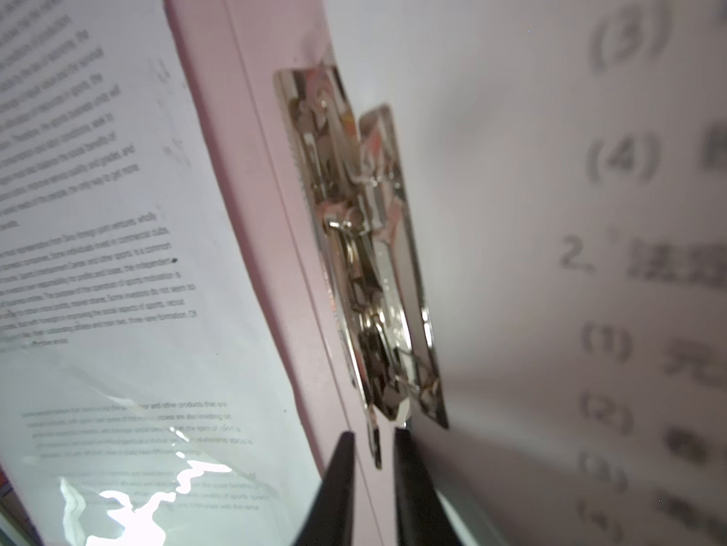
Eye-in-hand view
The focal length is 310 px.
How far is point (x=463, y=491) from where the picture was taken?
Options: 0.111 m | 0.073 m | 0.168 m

0.073 m

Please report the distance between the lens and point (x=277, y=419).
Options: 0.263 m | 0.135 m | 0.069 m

0.135 m

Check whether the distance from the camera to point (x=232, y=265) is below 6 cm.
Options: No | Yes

No

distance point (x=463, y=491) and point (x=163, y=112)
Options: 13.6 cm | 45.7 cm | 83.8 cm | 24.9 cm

13.6 cm

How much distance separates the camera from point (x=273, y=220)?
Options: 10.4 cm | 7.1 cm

10.4 cm

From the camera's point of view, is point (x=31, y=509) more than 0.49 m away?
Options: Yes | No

No

